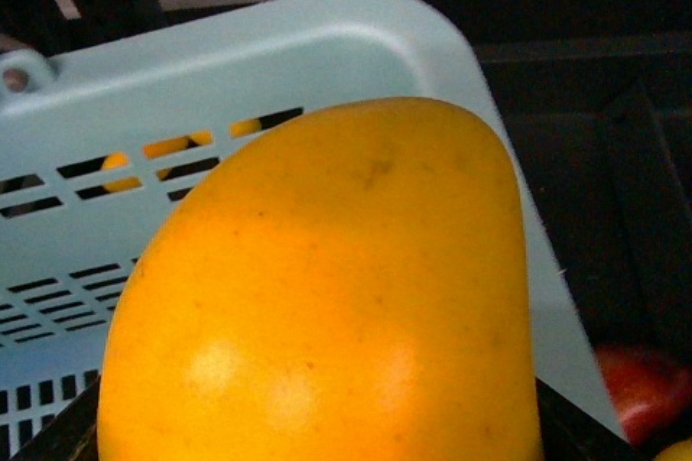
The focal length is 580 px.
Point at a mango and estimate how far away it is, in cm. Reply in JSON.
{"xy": [317, 333], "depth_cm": 6.4}
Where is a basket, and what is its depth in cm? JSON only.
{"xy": [244, 57], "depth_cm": 16.2}
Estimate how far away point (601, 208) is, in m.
0.524
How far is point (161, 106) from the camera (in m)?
0.171
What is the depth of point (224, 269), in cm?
6.8
